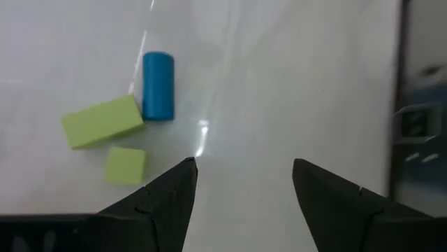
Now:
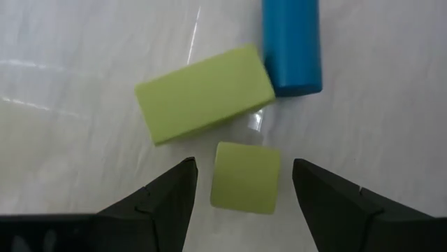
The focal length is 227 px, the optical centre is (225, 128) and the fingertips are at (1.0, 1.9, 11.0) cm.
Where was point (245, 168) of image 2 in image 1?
[126, 160]
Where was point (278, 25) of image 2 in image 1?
[149, 83]
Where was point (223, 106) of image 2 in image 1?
[113, 128]
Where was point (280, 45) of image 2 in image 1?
[150, 94]
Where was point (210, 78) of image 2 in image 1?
[106, 113]
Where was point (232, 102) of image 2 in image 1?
[118, 126]
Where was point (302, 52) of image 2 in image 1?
[161, 99]
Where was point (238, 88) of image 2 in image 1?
[122, 118]
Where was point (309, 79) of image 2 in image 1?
[165, 113]
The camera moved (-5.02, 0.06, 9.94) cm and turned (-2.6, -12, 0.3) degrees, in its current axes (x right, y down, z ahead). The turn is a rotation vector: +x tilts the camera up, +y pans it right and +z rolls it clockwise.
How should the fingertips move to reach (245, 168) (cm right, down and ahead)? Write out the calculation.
In image 1: (126, 160)
Lens distortion: small
With the camera's turn undone = (126, 160) rotated by (2.6, 12, -0.3) degrees = (179, 148)
Disparity in x = 179 - 245 = -66 px
Pixels from centre = 179 - 225 = -46 px
Depth = (focal length · move right - pixels from centre · move ahead) / disparity = (227 · (-5.02) - (-46) · 9.94) / (-66) = (-1139.54 - (-457.24)) / (-66) = -682.3 / (-66) = 10.3 cm
Right of the camera = (x - centre x) · depth / focal length = (245 - 225) · 10.3 / 227 = 0.9 cm
Down from the camera = (y - centre y) · depth / focal length = (168 - 128) · 10.3 / 227 = 1.8 cm
Offset = (right, down, depth) - fingertips = (0.9, 1.8, 10.3) - (1.0, 1.9, 11.0) = (-0.1, -0.1, -0.7) cm
Between the fingers? yes
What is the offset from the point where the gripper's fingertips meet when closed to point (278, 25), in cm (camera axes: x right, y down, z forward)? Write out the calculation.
In image 1: (149, 83)
Lens distortion: small
With the camera's turn undone = (149, 83) rotated by (2.6, 12, -0.3) degrees = (198, 75)
Disparity in x = 198 - 278 = -80 px
Pixels from centre = 198 - 225 = -27 px
Depth = (focal length · move right - pixels from centre · move ahead) / disparity = (227 · (-5.02) - (-27) · 9.94) / (-80) = (-1139.54 - (-268.38)) / (-80) = -871.16 / (-80) = 10.9 cm
Right of the camera = (x - centre x) · depth / focal length = (278 - 225) · 10.9 / 227 = 2.5 cm
Down from the camera = (y - centre y) · depth / focal length = (25 - 128) · 10.9 / 227 = -4.9 cm
Offset = (right, down, depth) - fingertips = (2.5, -4.9, 10.9) - (1.0, 1.9, 11.0) = (1.5, -6.8, -0.1) cm
Between the fingers? no
